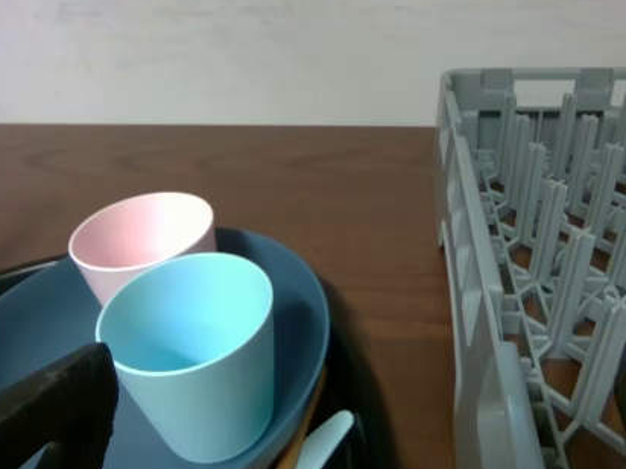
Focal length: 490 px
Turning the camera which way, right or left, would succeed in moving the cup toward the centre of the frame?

left

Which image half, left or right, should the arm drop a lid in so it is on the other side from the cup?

right

